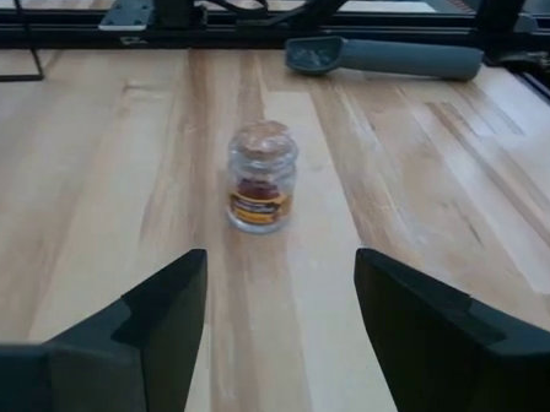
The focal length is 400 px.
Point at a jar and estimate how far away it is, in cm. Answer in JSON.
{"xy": [263, 147], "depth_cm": 21.5}
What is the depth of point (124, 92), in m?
0.378
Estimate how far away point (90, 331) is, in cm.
6.2
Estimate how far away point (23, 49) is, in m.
0.445
